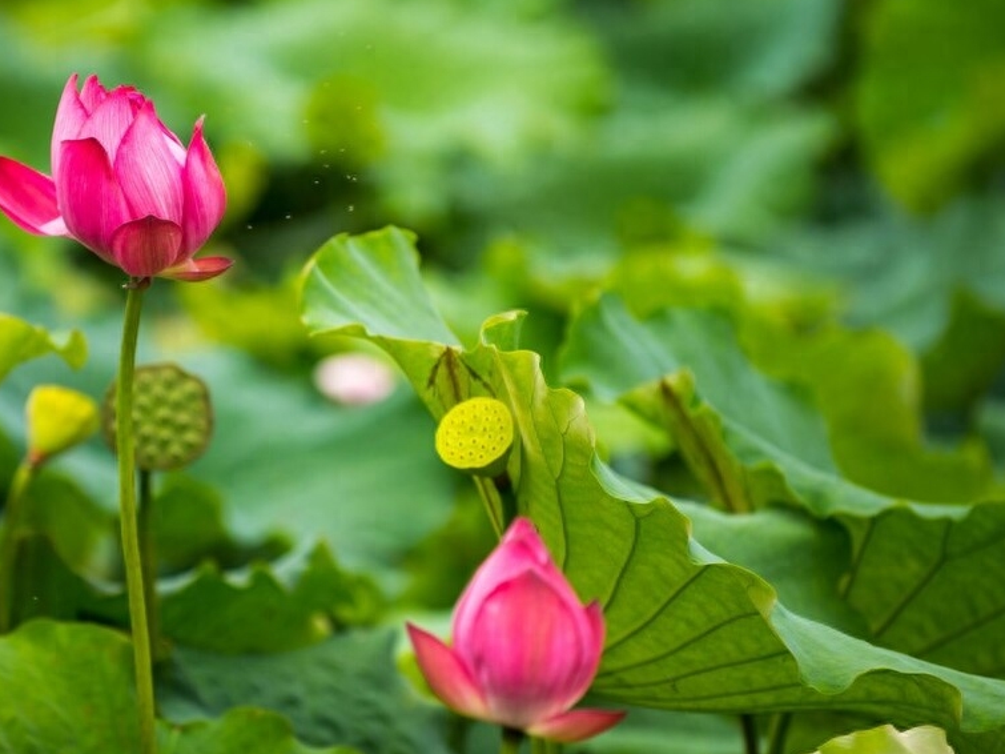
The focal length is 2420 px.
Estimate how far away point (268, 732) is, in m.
1.38
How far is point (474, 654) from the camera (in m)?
1.16
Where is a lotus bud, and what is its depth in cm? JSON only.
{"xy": [117, 184], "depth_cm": 118.1}
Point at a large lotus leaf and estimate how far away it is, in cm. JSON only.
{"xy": [738, 613], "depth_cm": 122.3}
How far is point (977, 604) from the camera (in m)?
1.42
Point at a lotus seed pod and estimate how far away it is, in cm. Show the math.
Position in the image: (164, 418)
Edge pixels: (155, 365), (172, 470)
Size in pixels = sqrt((172 - 155)^2 + (470 - 365)^2) = 106 px
Physical size: about 6.2 cm
Depth = focal length * physical size / size in pixels = 2420 * 6.2 / 106 = 141.5 cm
